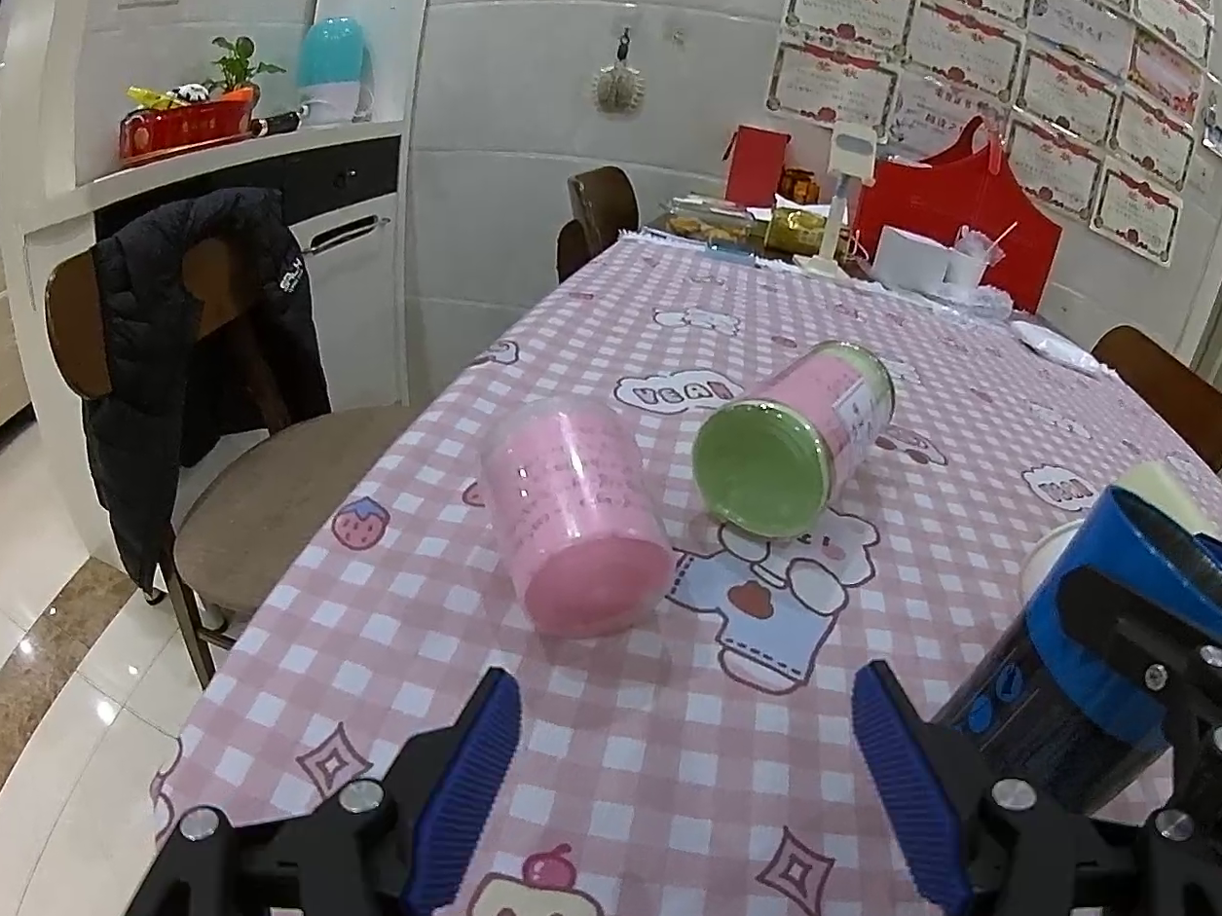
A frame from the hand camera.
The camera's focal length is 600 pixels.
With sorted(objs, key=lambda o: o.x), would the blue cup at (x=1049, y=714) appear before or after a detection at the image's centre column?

after

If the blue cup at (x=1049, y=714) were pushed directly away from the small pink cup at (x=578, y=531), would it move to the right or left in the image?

right

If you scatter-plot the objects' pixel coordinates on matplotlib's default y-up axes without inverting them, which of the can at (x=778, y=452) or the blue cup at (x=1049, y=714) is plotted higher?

the blue cup

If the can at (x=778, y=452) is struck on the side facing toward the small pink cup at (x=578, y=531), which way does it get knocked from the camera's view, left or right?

right

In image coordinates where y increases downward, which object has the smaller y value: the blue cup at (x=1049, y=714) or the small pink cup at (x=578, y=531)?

the small pink cup

